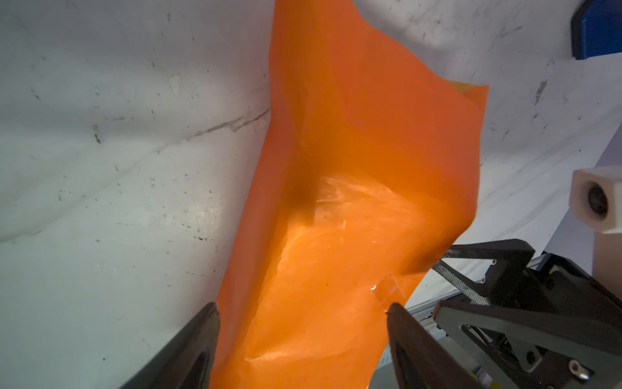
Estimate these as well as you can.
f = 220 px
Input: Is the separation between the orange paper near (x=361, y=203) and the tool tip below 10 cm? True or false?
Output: True
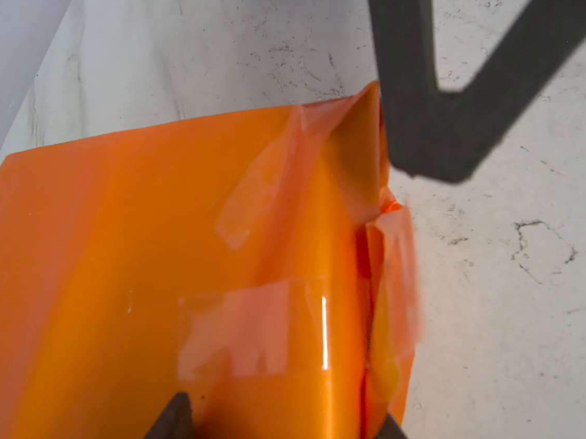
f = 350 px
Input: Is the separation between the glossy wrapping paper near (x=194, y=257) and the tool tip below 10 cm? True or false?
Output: True
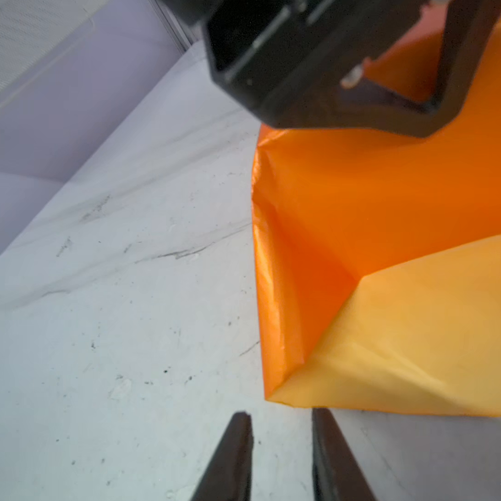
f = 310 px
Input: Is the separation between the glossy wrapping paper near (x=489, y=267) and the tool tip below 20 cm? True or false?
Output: True
